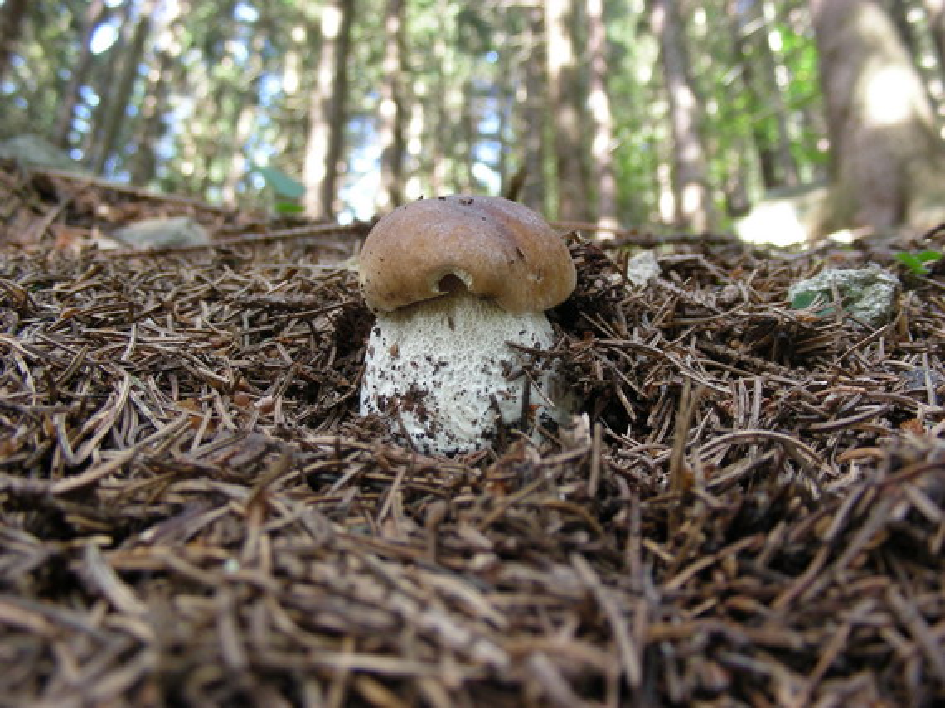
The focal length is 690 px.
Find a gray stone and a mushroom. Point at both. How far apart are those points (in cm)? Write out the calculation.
Gray stone: at (852, 292), depth ≈ 27.4 cm
Mushroom: at (463, 319), depth ≈ 23.1 cm
Gap across the image ≈ 15.5 cm
Depth gap = 27.4 - 23.1 = 4.3 cm
Straight-line distance = √(gap across the image² + depth gap²) = √(15.5² + 4.3²) = 16.1 cm
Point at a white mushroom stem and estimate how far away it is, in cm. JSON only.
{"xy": [458, 372], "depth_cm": 22.8}
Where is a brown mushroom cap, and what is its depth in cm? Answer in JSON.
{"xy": [466, 254], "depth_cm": 21.0}
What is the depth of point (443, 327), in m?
0.232
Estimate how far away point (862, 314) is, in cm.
26.6
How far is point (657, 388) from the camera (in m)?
0.230
